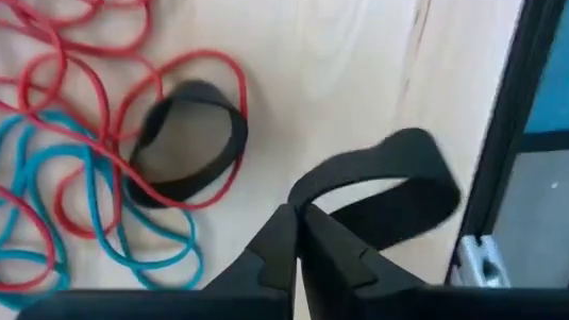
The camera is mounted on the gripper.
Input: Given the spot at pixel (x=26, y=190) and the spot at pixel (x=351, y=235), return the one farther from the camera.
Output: Comparing the spot at pixel (x=351, y=235) and the spot at pixel (x=26, y=190), the more distant object is the spot at pixel (x=26, y=190).
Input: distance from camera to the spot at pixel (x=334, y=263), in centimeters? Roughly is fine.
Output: Looking through the camera, the spot at pixel (x=334, y=263) is about 7 cm away.
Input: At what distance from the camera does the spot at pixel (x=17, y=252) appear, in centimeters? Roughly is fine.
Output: From the lens, the spot at pixel (x=17, y=252) is about 13 cm away.
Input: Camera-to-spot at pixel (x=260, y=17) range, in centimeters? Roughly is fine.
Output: The camera is separated from the spot at pixel (x=260, y=17) by 13 cm.
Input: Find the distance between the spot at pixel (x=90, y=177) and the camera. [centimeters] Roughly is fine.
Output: The spot at pixel (x=90, y=177) has a depth from the camera of 13 cm.
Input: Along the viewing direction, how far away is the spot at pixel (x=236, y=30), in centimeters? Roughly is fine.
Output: From where the picture was taken, the spot at pixel (x=236, y=30) is about 13 cm away.
